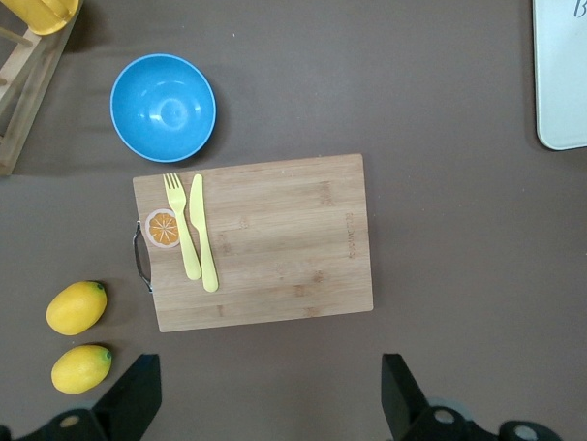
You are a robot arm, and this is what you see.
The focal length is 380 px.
**Question:** Quick check: how far is the cutting board near column 263, row 244 from the blue bowl near column 163, row 107?
**Answer:** approximately 23.8 cm

**Question:** depth from camera for the surface at column 154, row 274
**Answer:** approximately 55.5 cm

**Question:** Estimate the distance between the camera and the blue bowl near column 163, row 107.
**Answer:** approximately 51.8 cm

**Question:** How far is the yellow fork near column 184, row 225 from where the picture was taken?
**Answer:** approximately 53.9 cm

